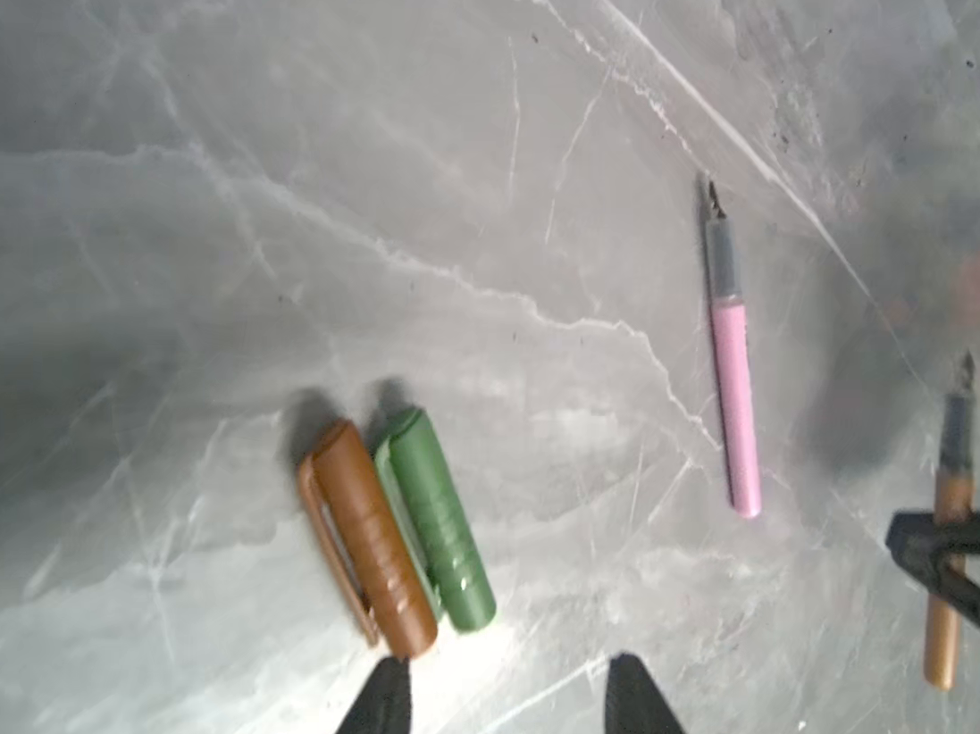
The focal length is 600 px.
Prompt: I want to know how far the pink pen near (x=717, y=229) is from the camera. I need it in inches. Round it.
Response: Around 9 in.

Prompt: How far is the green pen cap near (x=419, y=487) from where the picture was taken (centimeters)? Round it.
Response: I'd estimate 15 cm.

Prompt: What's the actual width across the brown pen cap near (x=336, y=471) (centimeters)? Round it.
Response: Close to 2 cm.

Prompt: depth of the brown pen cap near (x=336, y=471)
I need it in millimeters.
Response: About 136 mm from the camera.

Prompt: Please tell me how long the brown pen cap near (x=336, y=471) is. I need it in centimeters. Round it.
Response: around 6 cm

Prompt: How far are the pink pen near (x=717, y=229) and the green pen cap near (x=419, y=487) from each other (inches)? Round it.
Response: About 6 in.

